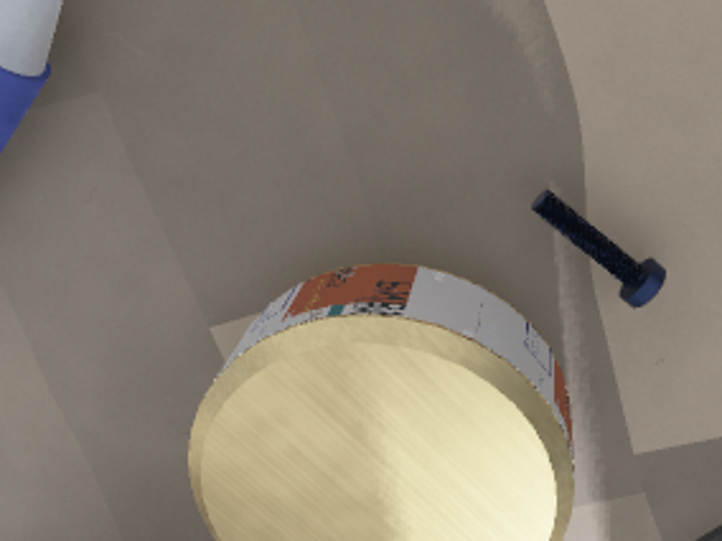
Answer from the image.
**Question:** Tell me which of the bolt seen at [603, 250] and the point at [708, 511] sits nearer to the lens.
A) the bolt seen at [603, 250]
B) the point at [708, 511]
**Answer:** A

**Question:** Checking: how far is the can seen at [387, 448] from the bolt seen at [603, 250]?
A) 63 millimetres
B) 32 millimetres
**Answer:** A

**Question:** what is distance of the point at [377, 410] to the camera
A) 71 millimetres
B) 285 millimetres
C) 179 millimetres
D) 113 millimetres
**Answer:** C

